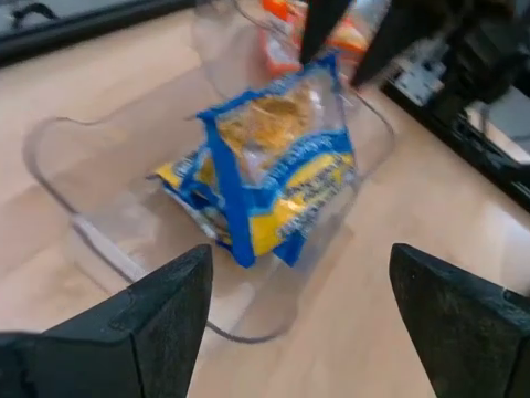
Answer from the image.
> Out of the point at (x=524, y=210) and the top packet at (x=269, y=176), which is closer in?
top packet at (x=269, y=176)
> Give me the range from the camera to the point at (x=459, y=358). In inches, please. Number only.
2.9
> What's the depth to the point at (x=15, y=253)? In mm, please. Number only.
247
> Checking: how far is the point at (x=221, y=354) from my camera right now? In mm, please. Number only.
263
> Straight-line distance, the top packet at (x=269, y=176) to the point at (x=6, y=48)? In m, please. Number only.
0.263
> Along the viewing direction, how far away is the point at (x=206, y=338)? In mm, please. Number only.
266
